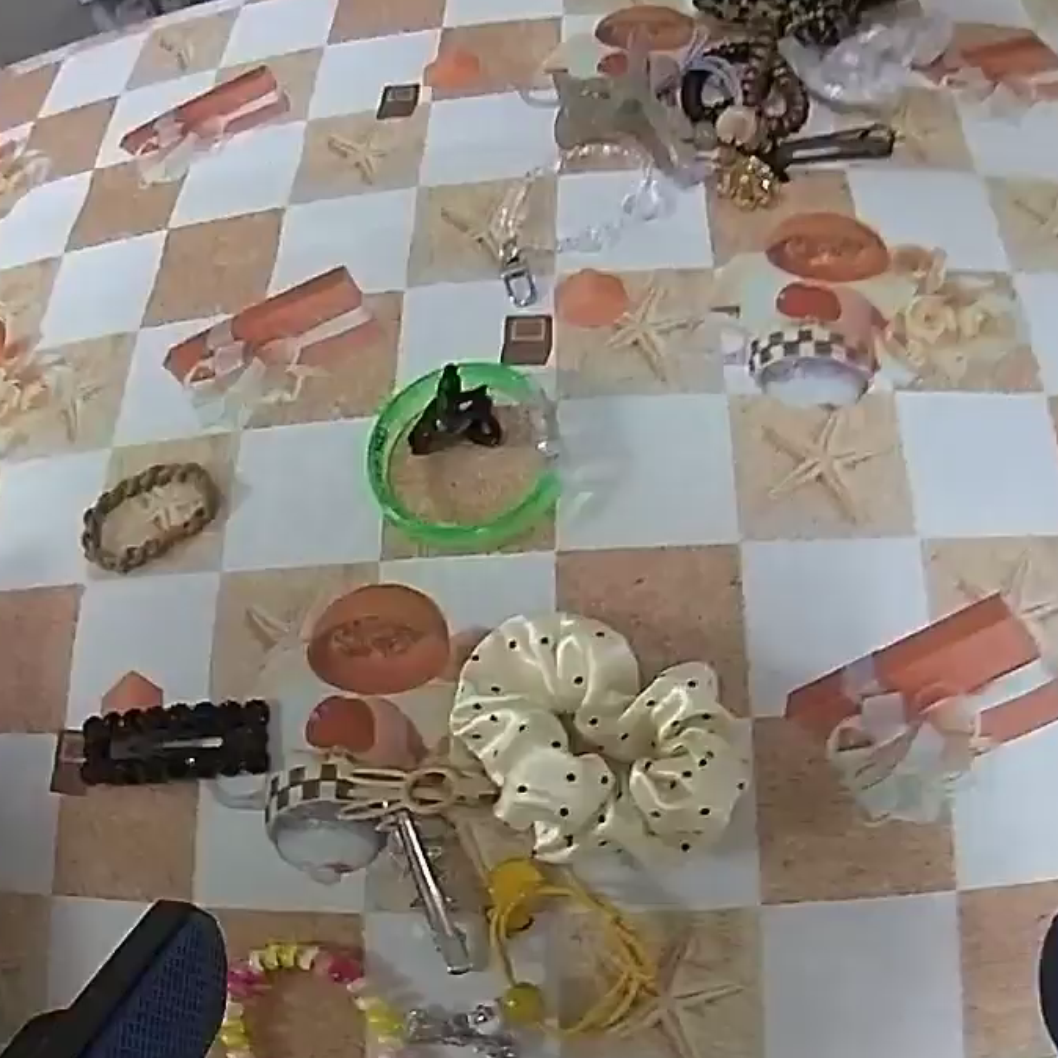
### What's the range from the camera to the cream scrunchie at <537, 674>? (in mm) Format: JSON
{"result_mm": 318}

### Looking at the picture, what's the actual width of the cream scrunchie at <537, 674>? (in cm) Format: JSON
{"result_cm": 8.9}

